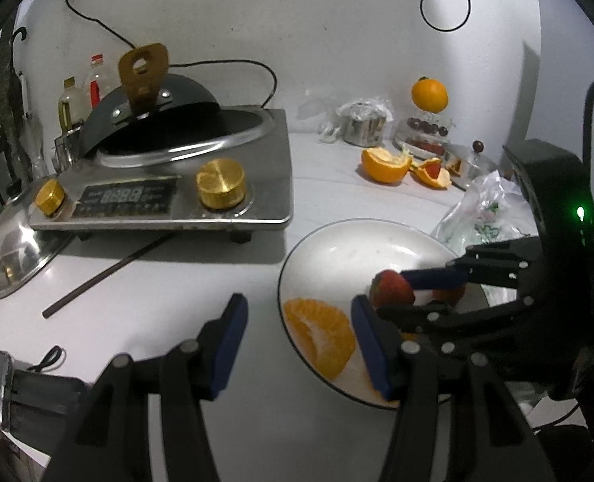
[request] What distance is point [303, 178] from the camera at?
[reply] 38.1 cm, roughly.
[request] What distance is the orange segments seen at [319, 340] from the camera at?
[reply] 14.2 cm, roughly.
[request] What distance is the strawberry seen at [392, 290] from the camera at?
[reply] 17.1 cm, roughly.
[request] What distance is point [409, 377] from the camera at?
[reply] 6.3 cm, roughly.
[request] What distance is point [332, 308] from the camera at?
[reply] 15.9 cm, roughly.
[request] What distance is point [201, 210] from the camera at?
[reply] 18.2 cm, roughly.
